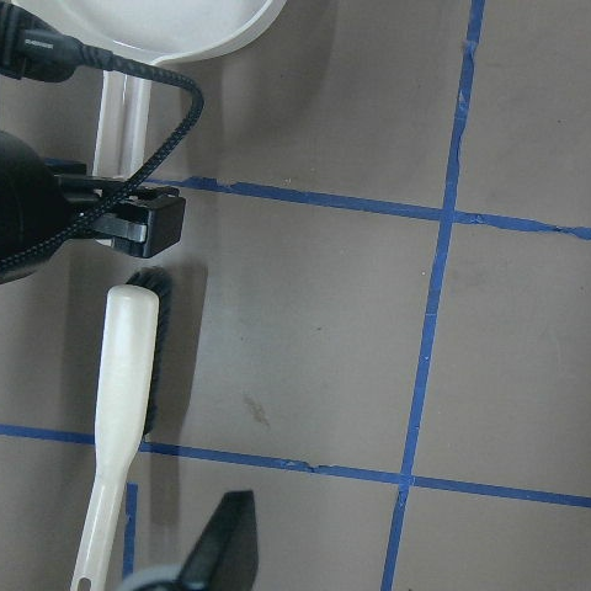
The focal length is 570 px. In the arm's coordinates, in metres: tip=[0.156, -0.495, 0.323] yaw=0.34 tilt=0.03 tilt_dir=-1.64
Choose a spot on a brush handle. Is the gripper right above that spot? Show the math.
Brush handle: at (131, 308)
Spot straight below the gripper: (401, 310)
Gap right in the picture ~ -0.202 m
Gap up in the picture ~ 0.015 m
Picture right, in the arm's axes = (cos(yaw), sin(yaw)) = (cos(0.34), sin(0.34)) = (0.943, 0.333)
Picture up, in the arm's axes = (-sin(yaw), cos(yaw)) = (-0.333, 0.943)
Move = gap right * picture right + gap up * picture up = -0.202 * (0.943, 0.333) + 0.015 * (-0.333, 0.943) = (-0.195, -0.053) m
Goal = tip + move = (0.156, -0.495) + (-0.195, -0.053) = (-0.039, -0.548) m
Distance to move = sqrt((-0.195)**2 + (-0.053)**2) = 0.202 m
Lined up (within 0.02 m)? 0.202 >= 0.02, so no
